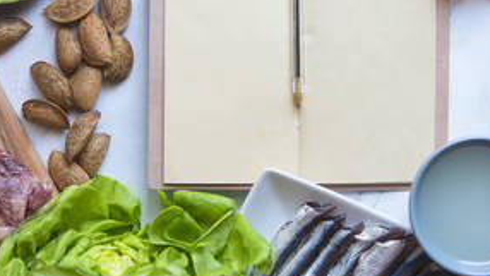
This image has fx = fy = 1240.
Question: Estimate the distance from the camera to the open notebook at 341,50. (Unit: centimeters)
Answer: 82.9 centimetres from the camera.

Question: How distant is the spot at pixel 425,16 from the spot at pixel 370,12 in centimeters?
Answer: About 3.7 centimetres.

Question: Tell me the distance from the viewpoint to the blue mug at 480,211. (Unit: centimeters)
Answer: Looks like 78.1 centimetres.

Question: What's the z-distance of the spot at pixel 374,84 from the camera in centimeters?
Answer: The spot at pixel 374,84 sits about 82.8 centimetres away.

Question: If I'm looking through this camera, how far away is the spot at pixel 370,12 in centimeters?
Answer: I'd say 83.0 centimetres.

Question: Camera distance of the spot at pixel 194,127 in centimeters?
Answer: I'd estimate 82.6 centimetres.

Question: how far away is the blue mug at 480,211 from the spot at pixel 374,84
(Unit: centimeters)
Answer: I get 11.3 centimetres.

